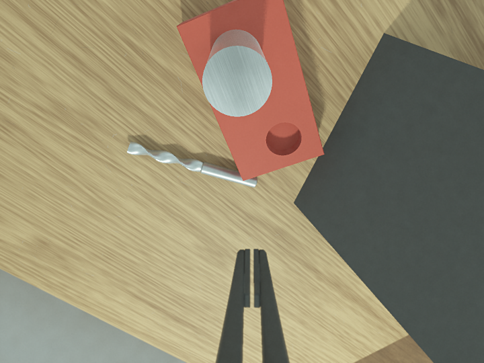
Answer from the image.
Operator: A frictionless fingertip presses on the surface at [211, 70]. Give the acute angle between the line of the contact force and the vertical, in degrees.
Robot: 0
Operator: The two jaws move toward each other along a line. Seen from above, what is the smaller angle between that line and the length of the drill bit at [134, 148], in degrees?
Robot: 20
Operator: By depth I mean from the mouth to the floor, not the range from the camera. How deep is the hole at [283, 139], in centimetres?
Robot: 1.0
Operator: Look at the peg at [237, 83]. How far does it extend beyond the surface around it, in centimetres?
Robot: 6.6
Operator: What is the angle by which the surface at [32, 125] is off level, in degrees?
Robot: 0
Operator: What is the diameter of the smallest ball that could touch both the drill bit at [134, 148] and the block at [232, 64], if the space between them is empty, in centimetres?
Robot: 0.5
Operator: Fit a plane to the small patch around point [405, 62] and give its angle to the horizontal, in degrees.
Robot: 63
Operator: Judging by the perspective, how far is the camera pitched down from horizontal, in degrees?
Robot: 59
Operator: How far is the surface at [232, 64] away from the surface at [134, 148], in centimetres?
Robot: 14.6
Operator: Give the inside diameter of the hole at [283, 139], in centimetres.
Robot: 2.7
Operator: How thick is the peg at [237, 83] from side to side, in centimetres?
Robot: 3.3
